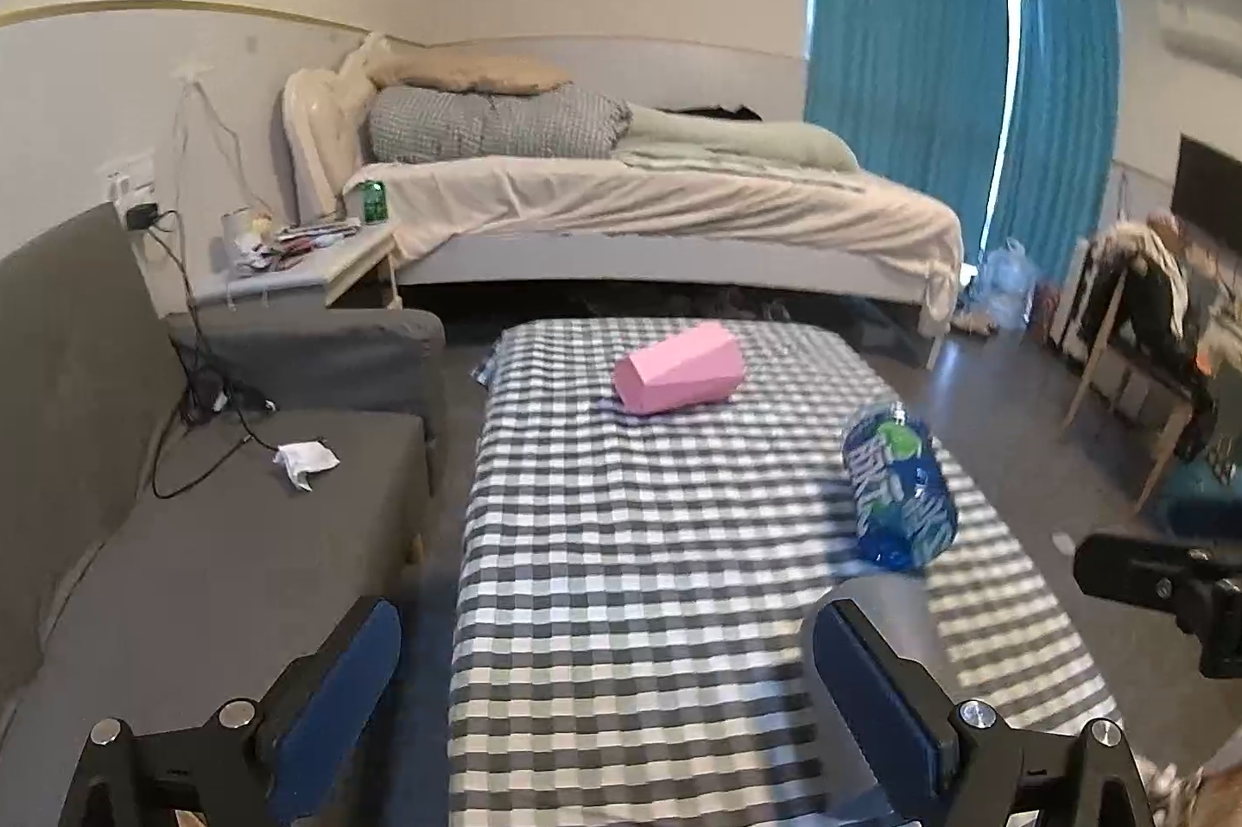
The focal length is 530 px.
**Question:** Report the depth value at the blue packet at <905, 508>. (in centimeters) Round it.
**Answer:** approx. 27 centimeters

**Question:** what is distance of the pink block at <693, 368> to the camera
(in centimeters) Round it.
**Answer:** approx. 42 centimeters

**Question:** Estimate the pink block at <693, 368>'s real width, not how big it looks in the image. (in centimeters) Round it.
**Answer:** approx. 6 centimeters

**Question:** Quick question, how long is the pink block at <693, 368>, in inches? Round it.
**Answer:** approx. 4 inches

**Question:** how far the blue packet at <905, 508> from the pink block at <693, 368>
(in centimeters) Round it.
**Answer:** approx. 20 centimeters

